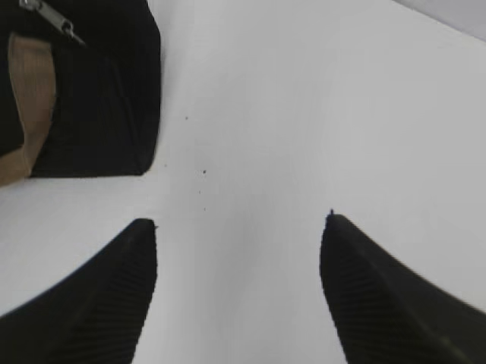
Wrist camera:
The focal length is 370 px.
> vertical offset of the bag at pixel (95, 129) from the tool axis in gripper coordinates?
For the arm to point straight at the bag at pixel (95, 129), its up/down shift in the gripper's frame is 0.030 m down.
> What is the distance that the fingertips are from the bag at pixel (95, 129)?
Something like 0.246 m.
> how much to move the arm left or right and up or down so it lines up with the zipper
Shift 0.117 m to the left and 0.059 m up.
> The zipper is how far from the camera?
Approximately 0.248 m.
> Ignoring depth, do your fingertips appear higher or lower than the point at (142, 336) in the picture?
The fingertips are higher in the picture.
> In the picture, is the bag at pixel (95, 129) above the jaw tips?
Yes.
